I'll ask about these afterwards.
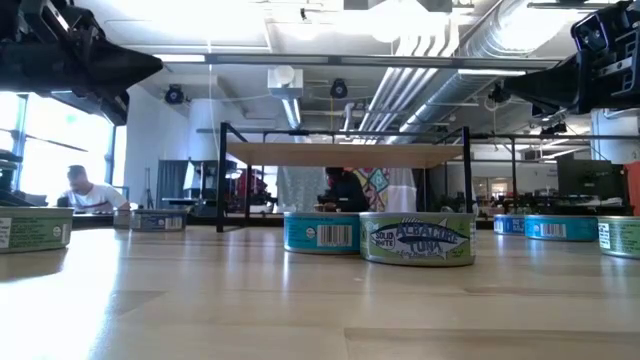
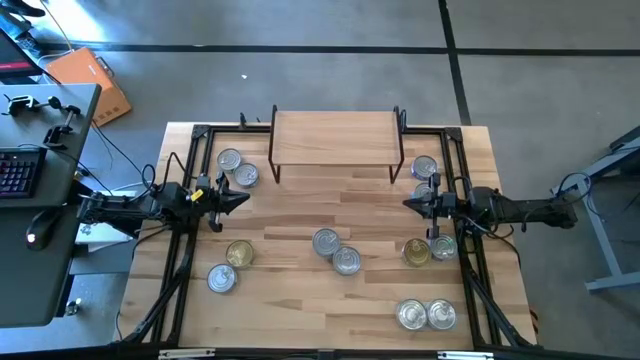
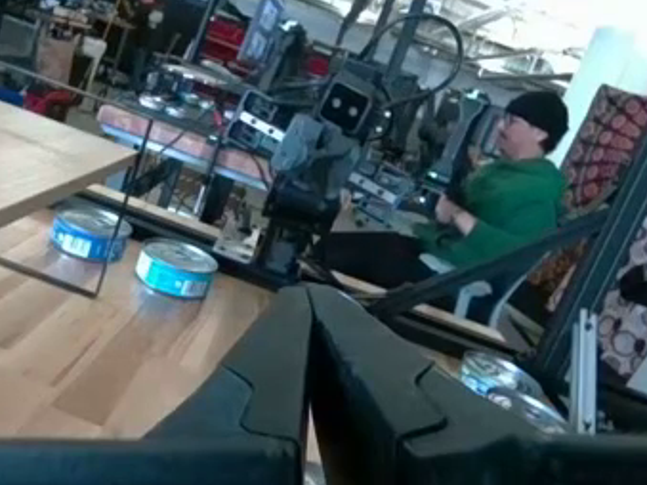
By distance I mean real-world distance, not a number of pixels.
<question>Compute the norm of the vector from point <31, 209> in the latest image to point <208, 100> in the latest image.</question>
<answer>Close to 2.27 m.</answer>
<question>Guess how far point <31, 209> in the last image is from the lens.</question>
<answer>0.32 m from the camera.</answer>
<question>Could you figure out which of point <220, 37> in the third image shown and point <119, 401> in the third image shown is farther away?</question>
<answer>Point <220, 37> in the third image shown is farther.</answer>
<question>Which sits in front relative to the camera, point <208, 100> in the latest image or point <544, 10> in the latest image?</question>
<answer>Pretty sure it's point <208, 100> in the latest image.</answer>
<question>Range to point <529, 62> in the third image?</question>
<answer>Point <529, 62> in the third image sits about 4.44 m away.</answer>
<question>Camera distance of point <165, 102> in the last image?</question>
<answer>Point <165, 102> in the last image sits about 2.16 m away.</answer>
